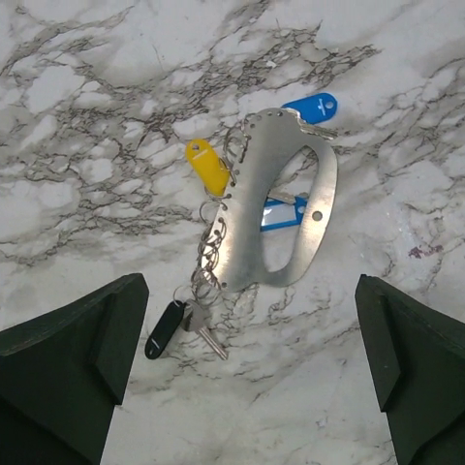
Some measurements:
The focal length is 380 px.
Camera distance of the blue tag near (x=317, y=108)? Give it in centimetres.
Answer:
30.8
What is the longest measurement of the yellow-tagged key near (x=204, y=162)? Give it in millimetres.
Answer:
45
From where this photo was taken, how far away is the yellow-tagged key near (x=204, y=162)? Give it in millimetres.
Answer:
290
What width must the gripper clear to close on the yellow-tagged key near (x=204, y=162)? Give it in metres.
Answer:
0.020
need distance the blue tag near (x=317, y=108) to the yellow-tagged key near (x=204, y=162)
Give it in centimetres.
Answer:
10.2
